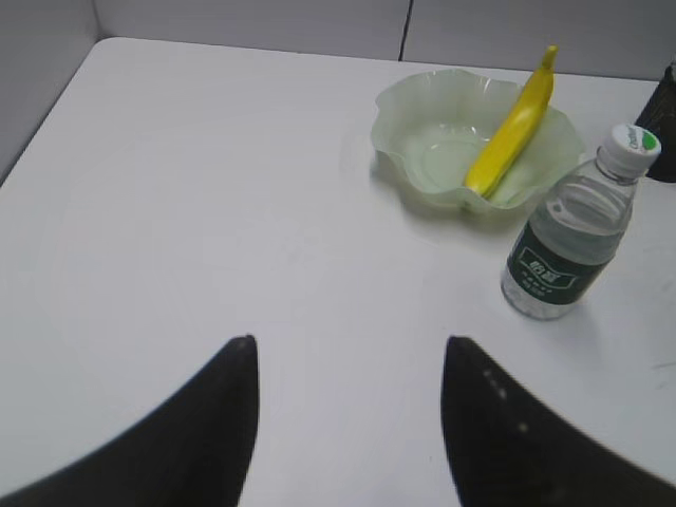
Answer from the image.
sideways and vertical correction to aim the gripper at the cap near (627, 152) in metres?
Right by 0.174 metres, up by 0.007 metres
Does aligning the hand with the bottle near (574, 231) involve moving right? True or false?
True
What's the along-axis gap between the gripper tips and the bottle near (574, 231) in metres?
About 0.242 metres
